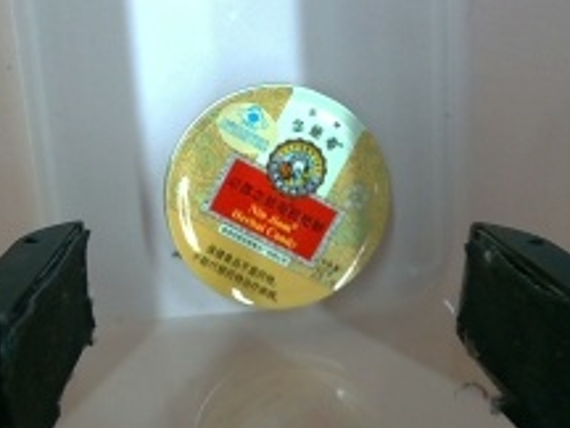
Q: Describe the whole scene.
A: A round gold tin with a red label and Chinese writing lies in a pale, translucent plastic container. Two dark gripper jaws reach in from the left and right edges of the photo, with the tin between them.
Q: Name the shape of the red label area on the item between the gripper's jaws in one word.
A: Rectangle
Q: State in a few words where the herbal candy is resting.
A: In a pale plastic container
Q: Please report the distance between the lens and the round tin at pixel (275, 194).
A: 17.7 cm
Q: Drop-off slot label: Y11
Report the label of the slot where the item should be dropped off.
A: The item should be dropped off at slot Y11.
